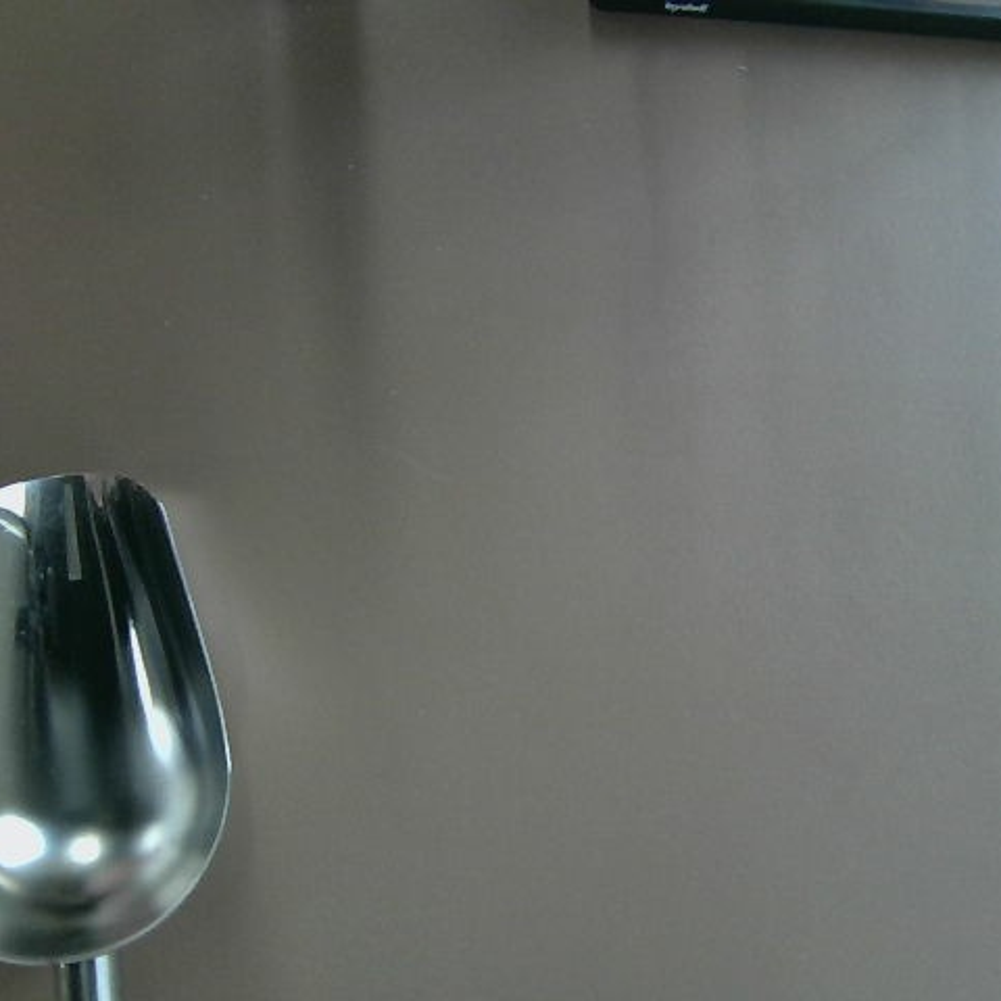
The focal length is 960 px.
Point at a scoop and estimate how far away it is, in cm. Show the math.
Position in the image: (61, 791)
Endpoints: (41, 961), (97, 474)
Size in pixels = √((97 − 41)² + (961 − 474)²) = 490 px
True size ≈ 14.8 cm
Distance = focal length × true size ÷ size in pixels = 960 × 14.8 ÷ 490 = 29.0 cm
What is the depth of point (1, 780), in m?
0.294
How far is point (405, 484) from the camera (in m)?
0.341
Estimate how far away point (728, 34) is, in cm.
35.6
